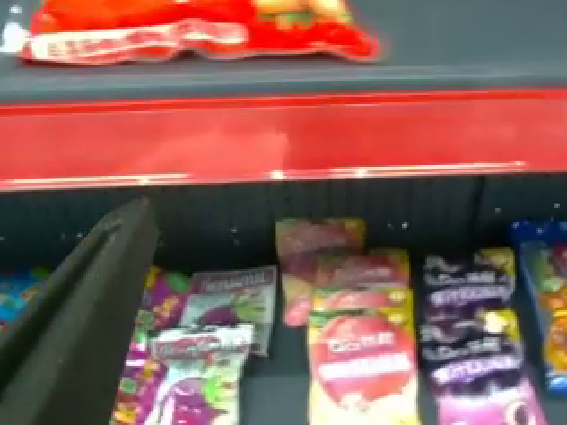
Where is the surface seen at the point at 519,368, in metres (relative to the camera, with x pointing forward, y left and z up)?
(0.598, -0.251, -0.166)

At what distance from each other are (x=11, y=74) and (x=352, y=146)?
173mm

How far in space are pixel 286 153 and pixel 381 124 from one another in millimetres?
48

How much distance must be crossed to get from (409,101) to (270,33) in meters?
0.077

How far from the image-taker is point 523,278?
683mm

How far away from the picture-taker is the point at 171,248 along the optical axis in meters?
0.779

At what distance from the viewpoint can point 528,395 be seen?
0.576m

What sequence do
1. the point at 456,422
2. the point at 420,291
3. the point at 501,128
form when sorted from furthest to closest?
the point at 420,291 → the point at 456,422 → the point at 501,128

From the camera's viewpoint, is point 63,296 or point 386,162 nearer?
point 63,296

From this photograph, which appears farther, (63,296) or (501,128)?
(501,128)

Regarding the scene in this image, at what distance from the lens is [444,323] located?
654 millimetres

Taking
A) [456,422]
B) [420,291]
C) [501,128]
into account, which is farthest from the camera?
[420,291]

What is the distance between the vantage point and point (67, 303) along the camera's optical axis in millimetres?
100

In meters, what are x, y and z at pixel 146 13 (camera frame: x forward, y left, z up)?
(0.306, 0.066, 0.097)

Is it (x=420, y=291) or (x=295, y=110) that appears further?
(x=420, y=291)

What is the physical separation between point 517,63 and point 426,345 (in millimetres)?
415

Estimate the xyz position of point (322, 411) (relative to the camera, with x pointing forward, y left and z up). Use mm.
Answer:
(594, -40, -205)

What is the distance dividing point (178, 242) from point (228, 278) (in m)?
0.089

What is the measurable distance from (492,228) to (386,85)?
0.509m

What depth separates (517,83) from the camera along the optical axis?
0.918 ft

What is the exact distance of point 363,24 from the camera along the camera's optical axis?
0.330m

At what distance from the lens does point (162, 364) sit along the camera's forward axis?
64.1 centimetres

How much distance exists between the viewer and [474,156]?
284 millimetres
